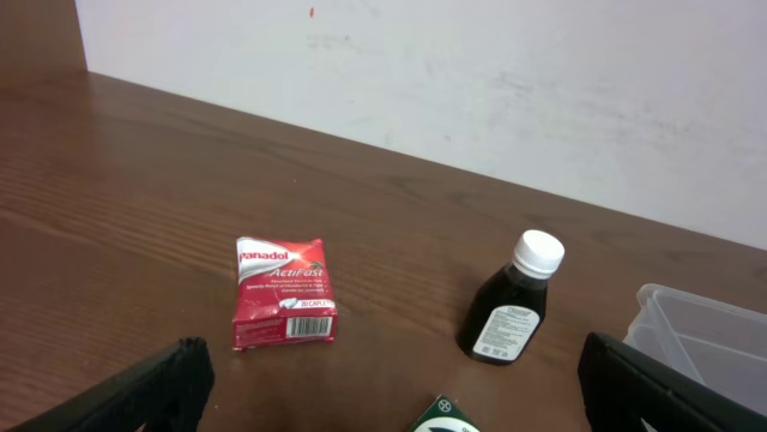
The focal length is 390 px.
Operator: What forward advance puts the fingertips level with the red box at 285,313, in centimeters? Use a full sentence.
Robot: The forward offset of the red box at 285,313 from the gripper's fingertips along the approach axis is 13.8 cm.
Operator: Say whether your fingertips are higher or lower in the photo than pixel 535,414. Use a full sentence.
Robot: In the photo, the fingertips appear higher than pixel 535,414.
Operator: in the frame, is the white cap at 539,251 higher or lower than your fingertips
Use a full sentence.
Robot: In the frame, the white cap at 539,251 appears higher than the fingertips.
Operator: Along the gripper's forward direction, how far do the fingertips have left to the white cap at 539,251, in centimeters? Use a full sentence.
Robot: The fingertips would draw even with the white cap at 539,251 after a forward move of 14.9 cm.
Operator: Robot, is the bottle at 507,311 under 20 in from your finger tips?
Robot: Yes.
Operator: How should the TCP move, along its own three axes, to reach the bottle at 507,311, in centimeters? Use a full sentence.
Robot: The fingertips will meet the bottle at 507,311 after a gripper-frame move of 8.6 cm right, 11.0 cm down and 14.8 cm forward.
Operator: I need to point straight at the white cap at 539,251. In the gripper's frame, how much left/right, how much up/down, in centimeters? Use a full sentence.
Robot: The in-plane displacement from the gripper axis to the white cap at 539,251 amounts to 10.1 cm right and 6.0 cm down.
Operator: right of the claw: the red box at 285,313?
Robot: No.
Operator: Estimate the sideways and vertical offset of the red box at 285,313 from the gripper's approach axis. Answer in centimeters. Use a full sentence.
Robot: In the gripper's frame, pointing the fingers straight at the red box at 285,313 calls for a shift of 6.8 cm left and 10.4 cm down.
